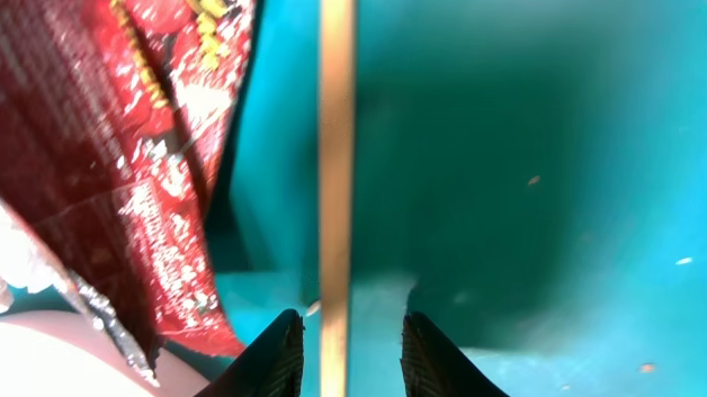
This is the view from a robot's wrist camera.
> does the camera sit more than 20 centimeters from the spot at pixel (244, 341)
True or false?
False.
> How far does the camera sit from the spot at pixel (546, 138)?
7.7 centimeters.
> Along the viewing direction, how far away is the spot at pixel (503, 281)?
8.8 centimeters.
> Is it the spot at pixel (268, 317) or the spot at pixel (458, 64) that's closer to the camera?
The spot at pixel (458, 64).
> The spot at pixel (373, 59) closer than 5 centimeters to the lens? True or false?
False.
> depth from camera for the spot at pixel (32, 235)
7.2 centimeters.
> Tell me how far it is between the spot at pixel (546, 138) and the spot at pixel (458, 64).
2.4 centimeters.
